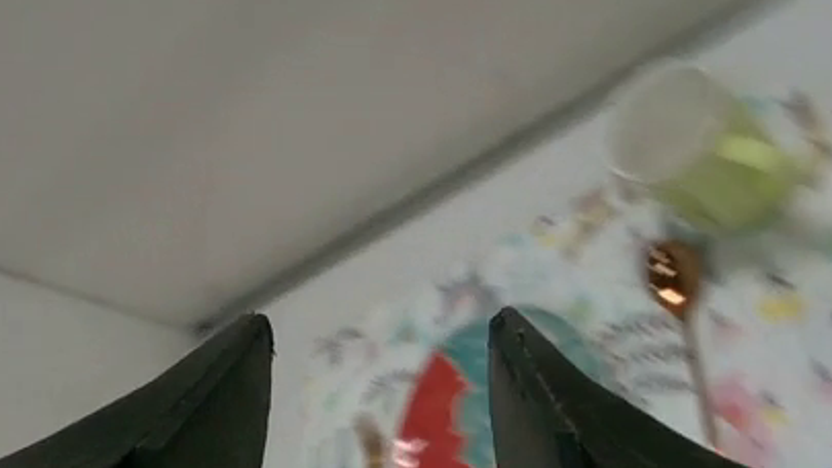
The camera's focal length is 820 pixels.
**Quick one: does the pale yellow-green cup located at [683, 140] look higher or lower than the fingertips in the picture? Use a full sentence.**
The pale yellow-green cup located at [683, 140] is higher in the picture.

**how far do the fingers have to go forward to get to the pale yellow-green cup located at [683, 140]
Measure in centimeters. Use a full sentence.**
The gripper's remaining advance to be level with the pale yellow-green cup located at [683, 140] is 25.9cm.

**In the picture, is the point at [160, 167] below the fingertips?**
No.

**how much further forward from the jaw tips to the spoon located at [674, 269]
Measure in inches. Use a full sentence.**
Ignoring sideways offset, the spoon located at [674, 269] is ahead of the fingertips along the tool axis by 9.8in.

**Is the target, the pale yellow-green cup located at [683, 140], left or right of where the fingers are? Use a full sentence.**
Relative to the end effector, the pale yellow-green cup located at [683, 140] falls on the right.

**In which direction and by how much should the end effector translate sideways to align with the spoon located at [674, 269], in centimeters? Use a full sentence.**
The side-to-side move that centers the gripper on the spoon located at [674, 269] is 18.9cm right.

